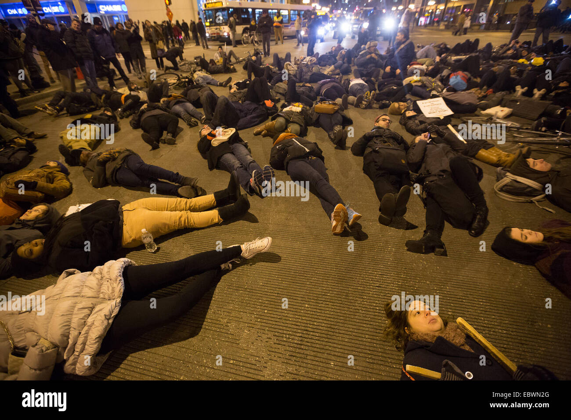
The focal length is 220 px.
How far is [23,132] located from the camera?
459 centimetres

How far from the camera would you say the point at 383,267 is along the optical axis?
2170mm

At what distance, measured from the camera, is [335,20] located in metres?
28.4

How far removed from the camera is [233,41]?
14.7m

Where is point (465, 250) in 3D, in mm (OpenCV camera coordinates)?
(1847, 413, 2283)

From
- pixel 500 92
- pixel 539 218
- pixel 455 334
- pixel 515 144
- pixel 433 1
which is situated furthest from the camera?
pixel 433 1

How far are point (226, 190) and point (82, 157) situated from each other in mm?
2698

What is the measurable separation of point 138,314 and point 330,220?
204 centimetres

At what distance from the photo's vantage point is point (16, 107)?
5.64 metres

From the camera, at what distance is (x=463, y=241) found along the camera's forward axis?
2.37 m

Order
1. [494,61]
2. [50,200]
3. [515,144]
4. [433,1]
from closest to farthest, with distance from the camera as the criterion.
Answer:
1. [50,200]
2. [515,144]
3. [494,61]
4. [433,1]

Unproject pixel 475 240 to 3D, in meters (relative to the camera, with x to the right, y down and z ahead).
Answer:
(2.04, 0.32, 2.38)

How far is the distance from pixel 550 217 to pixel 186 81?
8.55 m

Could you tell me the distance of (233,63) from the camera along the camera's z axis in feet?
35.2

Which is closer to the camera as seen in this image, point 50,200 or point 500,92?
point 50,200

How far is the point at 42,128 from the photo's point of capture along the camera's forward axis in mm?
5285

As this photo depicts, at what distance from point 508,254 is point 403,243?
903mm

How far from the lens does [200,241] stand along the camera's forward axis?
2484 millimetres

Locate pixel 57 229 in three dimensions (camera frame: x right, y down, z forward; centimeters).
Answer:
(-211, 18, 206)

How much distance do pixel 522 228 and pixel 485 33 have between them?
2203cm

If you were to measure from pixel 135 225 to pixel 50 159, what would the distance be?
3.65 metres

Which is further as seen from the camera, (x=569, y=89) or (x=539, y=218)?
(x=569, y=89)

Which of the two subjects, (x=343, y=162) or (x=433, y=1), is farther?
(x=433, y=1)
